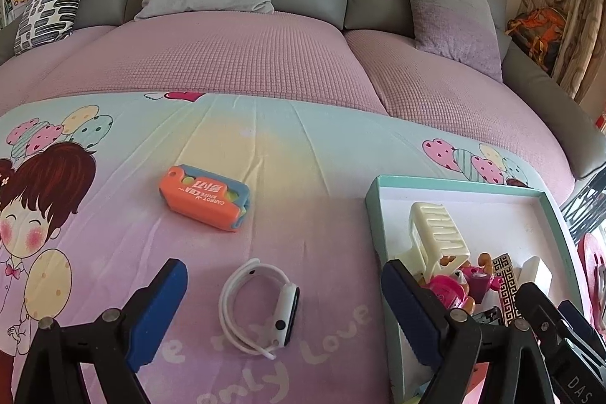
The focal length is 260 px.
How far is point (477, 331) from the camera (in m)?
0.06
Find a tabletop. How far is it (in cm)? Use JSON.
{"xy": [292, 163], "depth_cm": 23.1}
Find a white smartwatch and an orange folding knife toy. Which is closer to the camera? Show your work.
White smartwatch: pixel (261, 308), depth ≈ 15.5 cm
Orange folding knife toy: pixel (204, 203), depth ≈ 17.7 cm
Comparison: 15.5 < 17.7
Closer to the camera: white smartwatch
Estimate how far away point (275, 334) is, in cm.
12.1
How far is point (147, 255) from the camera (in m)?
0.16
